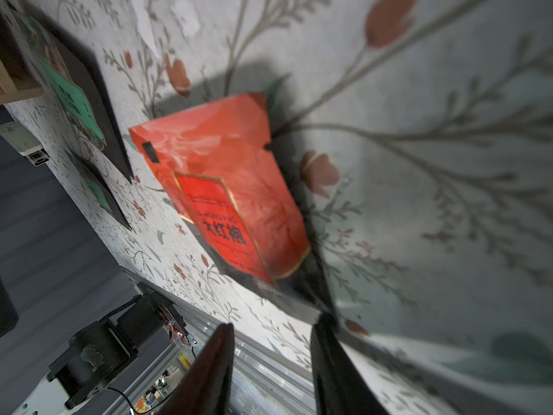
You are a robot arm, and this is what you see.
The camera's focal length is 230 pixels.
> What's the camera depth reading for the surface at (410, 369)?
7.8 cm
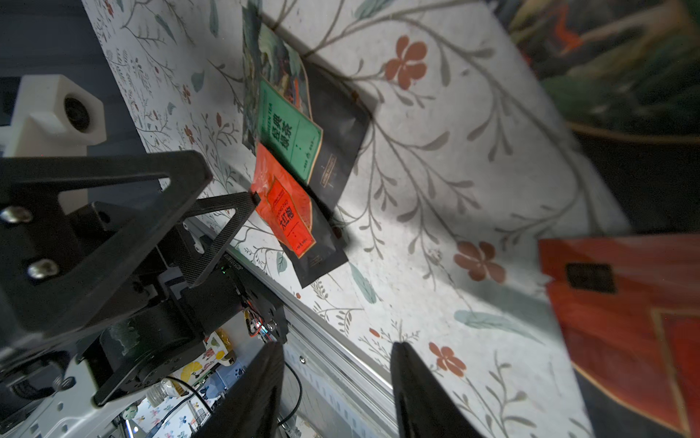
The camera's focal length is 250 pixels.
> What's the camera depth reading for the surface at (219, 190)?
25.8 cm
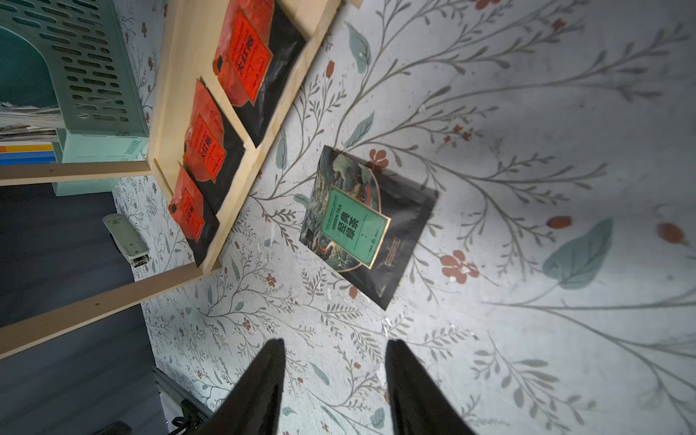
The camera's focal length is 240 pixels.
> What's the camera depth reading for the surface at (66, 335)?
53.2 cm
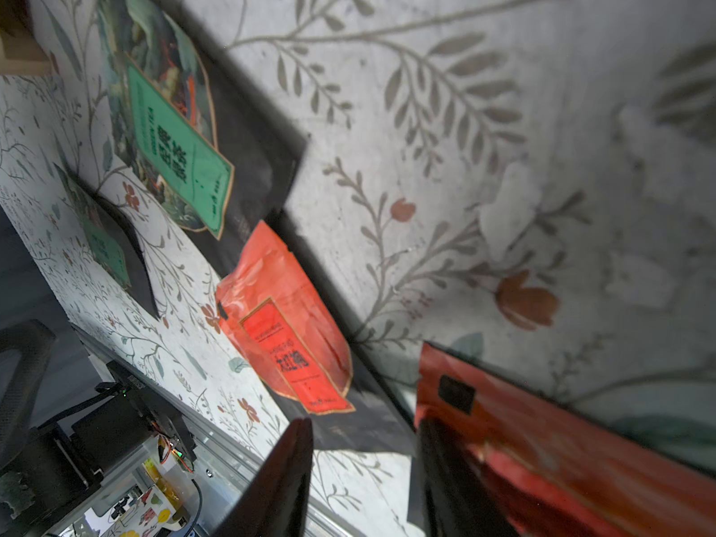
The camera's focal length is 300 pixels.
> What's the camera depth reading for the surface at (501, 274)?
6.4 cm
